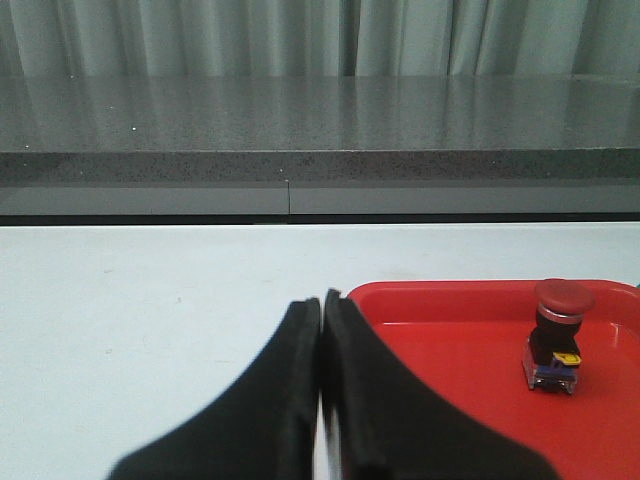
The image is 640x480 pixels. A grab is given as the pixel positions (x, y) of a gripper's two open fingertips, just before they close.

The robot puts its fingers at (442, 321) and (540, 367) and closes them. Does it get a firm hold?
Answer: No

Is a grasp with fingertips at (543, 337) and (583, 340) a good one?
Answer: No

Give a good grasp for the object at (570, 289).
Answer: [[518, 329], [599, 329]]

